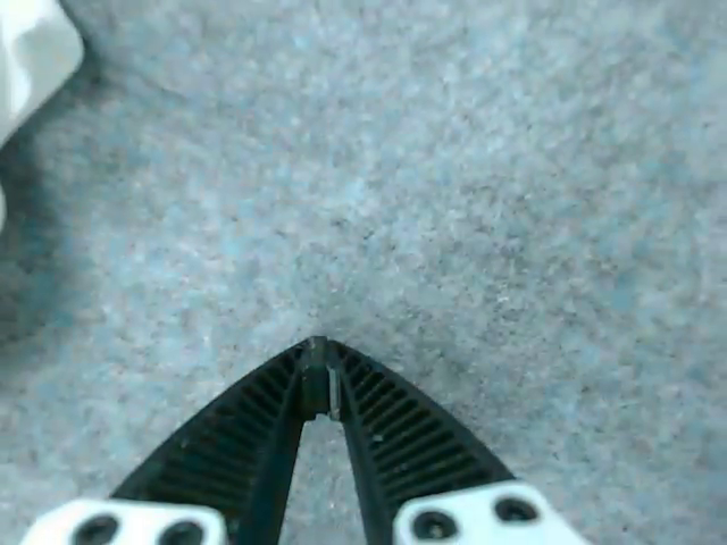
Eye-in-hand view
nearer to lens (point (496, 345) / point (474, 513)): point (474, 513)
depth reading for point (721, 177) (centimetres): 11
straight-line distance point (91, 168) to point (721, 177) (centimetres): 14
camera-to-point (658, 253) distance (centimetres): 12
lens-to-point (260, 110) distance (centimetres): 11
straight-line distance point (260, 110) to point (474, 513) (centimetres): 8
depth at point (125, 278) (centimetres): 12
